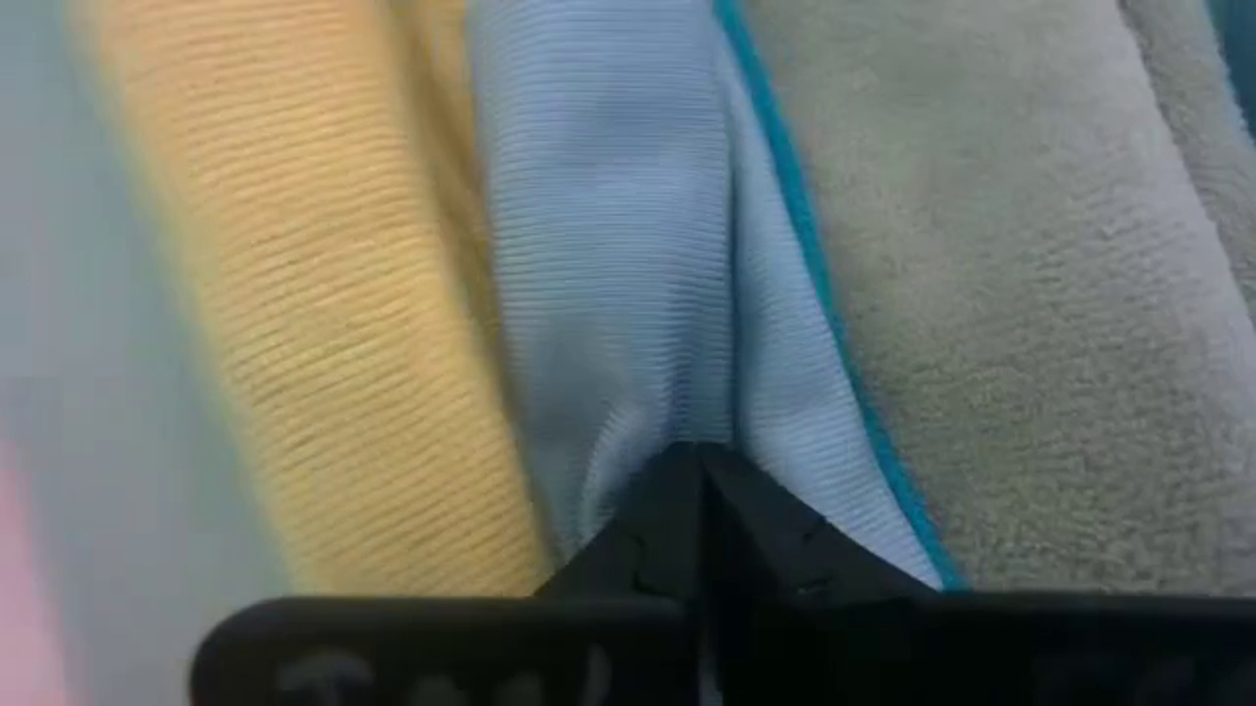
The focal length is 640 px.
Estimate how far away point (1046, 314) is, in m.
0.097
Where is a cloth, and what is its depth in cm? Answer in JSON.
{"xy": [1045, 312], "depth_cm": 9.7}
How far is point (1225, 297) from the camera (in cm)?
9.2
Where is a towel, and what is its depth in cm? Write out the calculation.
Location: (256, 85)
Edge pixels: (205, 328), (453, 253)
Apparent span = sqrt((453 - 205)^2 + (328 - 253)^2) = 259 px
Real span: about 3.8 cm
Depth = focal length * real span / apparent span = 640 * 3.8 / 259 = 9.4 cm
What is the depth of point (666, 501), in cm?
8.0
